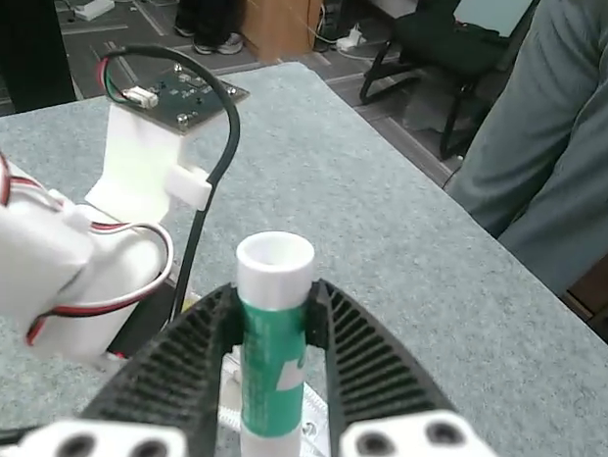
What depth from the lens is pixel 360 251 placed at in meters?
0.480

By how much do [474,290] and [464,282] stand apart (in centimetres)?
1.2

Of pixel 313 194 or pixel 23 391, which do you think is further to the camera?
pixel 313 194

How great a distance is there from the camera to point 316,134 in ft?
1.931

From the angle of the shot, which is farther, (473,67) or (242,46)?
(242,46)

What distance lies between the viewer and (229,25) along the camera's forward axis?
1.756 m

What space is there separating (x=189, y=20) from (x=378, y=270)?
1.602 metres

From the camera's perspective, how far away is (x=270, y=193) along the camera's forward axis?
1.672 ft

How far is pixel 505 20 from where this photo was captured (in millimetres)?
1330

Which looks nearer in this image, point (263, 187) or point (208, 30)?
point (263, 187)

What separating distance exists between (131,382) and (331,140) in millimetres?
524

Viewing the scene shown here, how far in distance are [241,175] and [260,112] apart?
0.124 meters

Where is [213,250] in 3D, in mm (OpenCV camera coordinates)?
(-91, 22, 448)

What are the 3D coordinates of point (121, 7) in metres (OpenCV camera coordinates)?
(-0.767, -0.930, 1.864)

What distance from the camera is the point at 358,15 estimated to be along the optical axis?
2.090 metres

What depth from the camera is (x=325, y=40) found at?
6.261 feet

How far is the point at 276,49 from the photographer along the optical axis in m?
1.783
